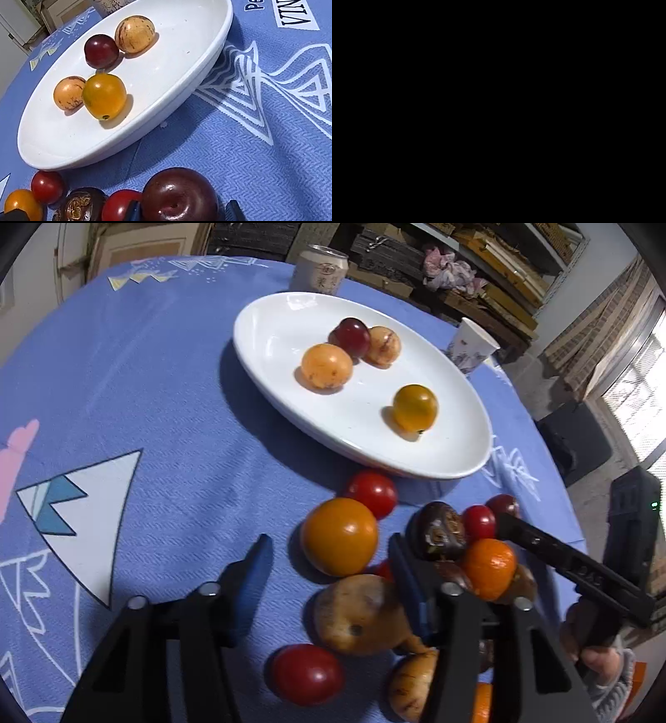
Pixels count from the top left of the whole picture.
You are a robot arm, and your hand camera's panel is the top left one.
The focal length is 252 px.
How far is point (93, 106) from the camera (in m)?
0.189
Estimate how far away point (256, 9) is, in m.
0.213
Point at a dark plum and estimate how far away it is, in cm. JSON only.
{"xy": [179, 208], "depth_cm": 11.2}
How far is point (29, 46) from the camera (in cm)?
128.0
